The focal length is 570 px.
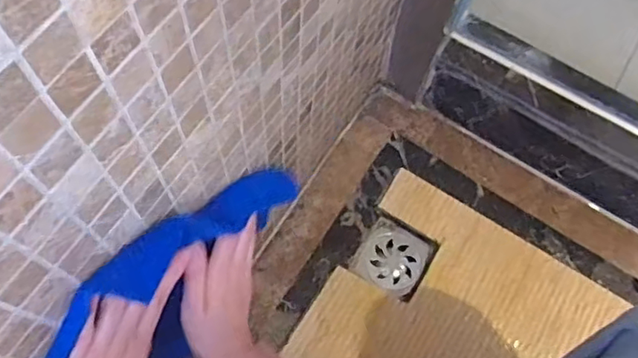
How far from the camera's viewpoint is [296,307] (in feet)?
2.42

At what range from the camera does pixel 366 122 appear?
0.85 m

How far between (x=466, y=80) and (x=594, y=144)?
0.18 meters

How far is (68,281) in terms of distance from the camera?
1.133 feet

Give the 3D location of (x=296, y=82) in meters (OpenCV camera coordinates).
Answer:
(-0.021, -0.088, 0.519)

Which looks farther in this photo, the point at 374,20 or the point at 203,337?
the point at 374,20

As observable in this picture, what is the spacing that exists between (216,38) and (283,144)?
0.26m

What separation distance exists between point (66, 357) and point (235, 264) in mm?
181

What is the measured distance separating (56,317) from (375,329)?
441 mm

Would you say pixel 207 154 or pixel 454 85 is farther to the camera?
pixel 454 85

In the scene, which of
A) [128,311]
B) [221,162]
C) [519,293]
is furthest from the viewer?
[519,293]

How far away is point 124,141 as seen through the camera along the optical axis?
0.32 metres

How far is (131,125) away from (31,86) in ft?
0.28

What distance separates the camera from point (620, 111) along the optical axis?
72.4 centimetres

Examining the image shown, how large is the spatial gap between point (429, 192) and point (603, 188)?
231mm

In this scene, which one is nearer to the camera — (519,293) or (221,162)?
(221,162)

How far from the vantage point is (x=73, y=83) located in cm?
25.3

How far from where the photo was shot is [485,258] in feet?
2.50

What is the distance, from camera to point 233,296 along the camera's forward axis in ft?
1.70

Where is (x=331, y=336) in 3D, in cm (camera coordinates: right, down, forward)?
(1.5, 19.7, 71.4)

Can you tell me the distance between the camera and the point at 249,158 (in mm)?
524

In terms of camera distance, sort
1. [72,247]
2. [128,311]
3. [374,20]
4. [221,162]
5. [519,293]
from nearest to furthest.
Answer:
1. [72,247]
2. [128,311]
3. [221,162]
4. [374,20]
5. [519,293]

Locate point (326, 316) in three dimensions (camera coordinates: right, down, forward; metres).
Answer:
(0.010, 0.175, 0.727)
